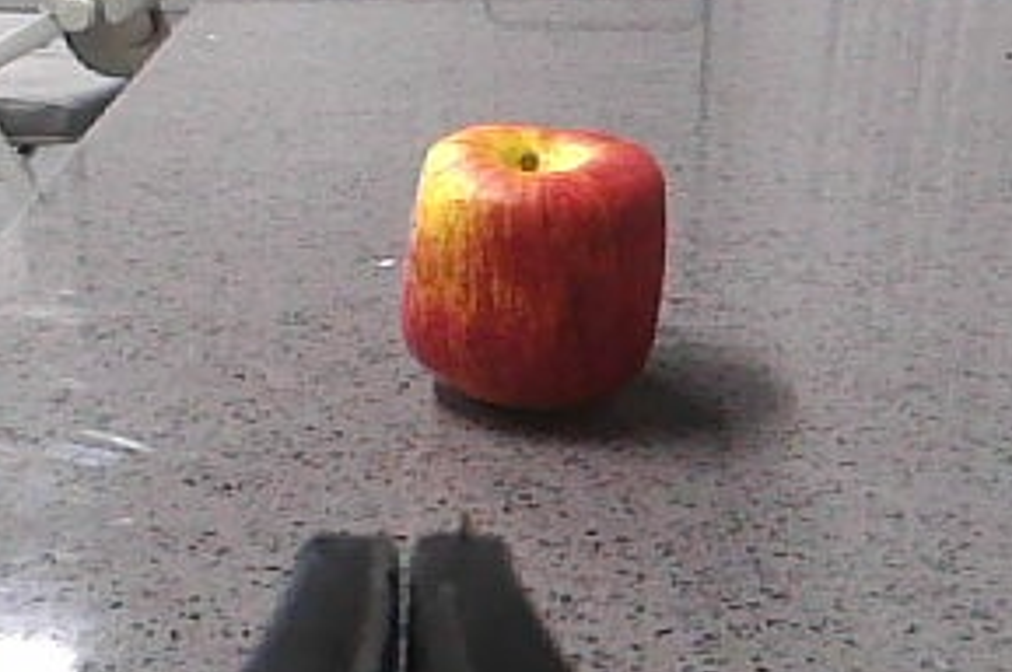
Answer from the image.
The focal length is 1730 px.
need width of the apple
Use centimetres. Number only.

6.6

